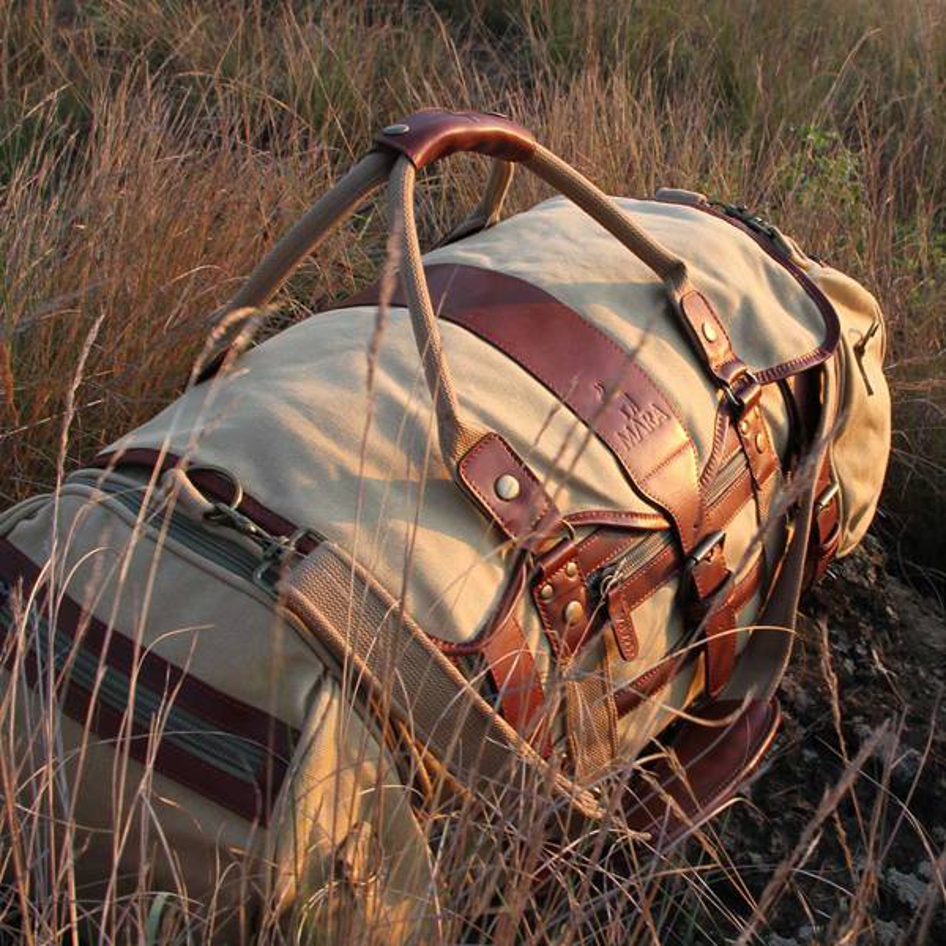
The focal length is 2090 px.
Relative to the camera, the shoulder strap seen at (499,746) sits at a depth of 1.35 meters.
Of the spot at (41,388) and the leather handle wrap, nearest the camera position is the leather handle wrap.
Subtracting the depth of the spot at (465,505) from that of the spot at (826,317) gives 0.29 meters.
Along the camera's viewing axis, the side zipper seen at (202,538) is 1.34 meters out.
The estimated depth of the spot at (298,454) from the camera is 1.37 meters.
